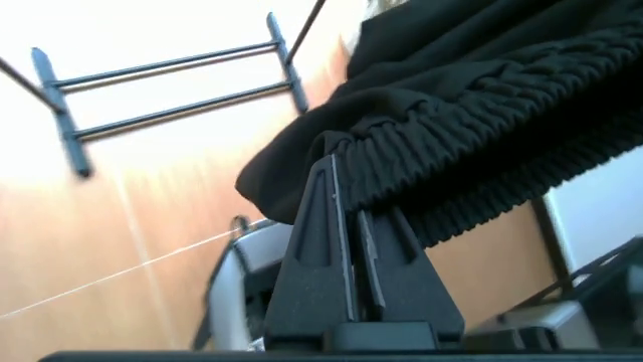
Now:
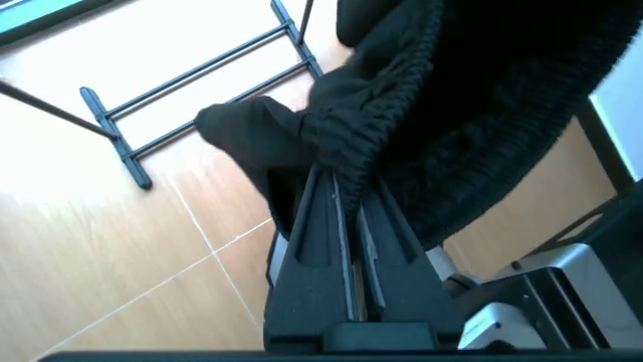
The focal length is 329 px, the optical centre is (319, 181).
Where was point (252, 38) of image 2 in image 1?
[240, 46]
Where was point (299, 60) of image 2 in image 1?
[283, 79]
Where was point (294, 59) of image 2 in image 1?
[278, 77]
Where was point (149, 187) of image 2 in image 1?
[87, 175]
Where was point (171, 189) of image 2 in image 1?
[113, 182]
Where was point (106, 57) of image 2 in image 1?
[74, 24]
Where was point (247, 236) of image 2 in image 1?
[190, 251]
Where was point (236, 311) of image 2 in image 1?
[158, 335]
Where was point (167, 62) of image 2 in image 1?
[143, 47]
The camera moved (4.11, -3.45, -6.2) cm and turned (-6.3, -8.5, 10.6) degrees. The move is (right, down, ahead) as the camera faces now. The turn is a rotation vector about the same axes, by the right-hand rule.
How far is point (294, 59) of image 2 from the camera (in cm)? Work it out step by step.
Match in image 1: (278, 77)
Lens distortion: small
Without the rotation = (278, 77) rotated by (6.3, 8.5, -10.6) degrees = (304, 43)
Disparity in y = 43 − 59 = -16 px
Pixels from centre = 43 − 181 = -138 px
Depth = (focal length × move down − pixels from centre × move ahead) / disparity = (329 × (-3.45) − (-138) × (-6.2)) / (-16) = (-1135.05 − 855.6) / (-16) = -1990.65 / (-16) = 124.4 cm
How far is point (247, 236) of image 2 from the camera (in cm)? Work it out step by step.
Match in image 1: (190, 251)
Lens distortion: small
Without the rotation = (190, 251) rotated by (6.3, 8.5, -10.6) degrees = (256, 229)
Disparity in x = 256 − 247 = 9 px, too small to triangulate
Depth by eye ≈ 117.3 cm
